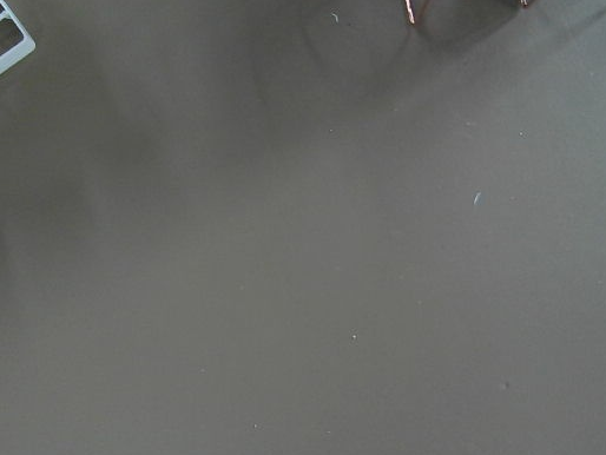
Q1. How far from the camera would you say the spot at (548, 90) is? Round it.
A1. Around 42 cm.

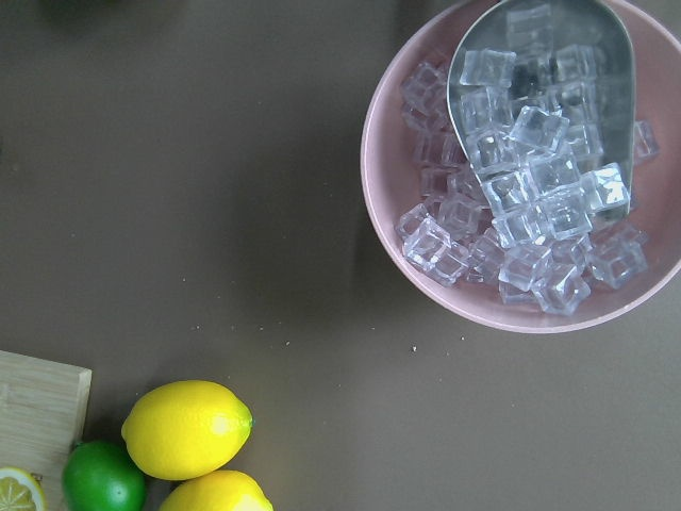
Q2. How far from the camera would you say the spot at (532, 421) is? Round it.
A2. Around 37 cm.

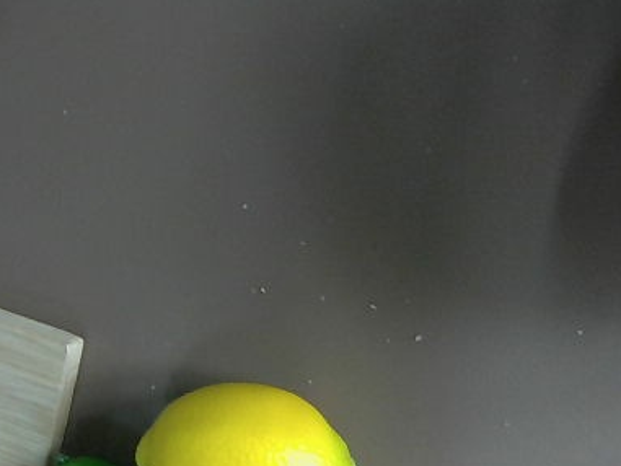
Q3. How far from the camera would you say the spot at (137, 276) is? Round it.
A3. Around 36 cm.

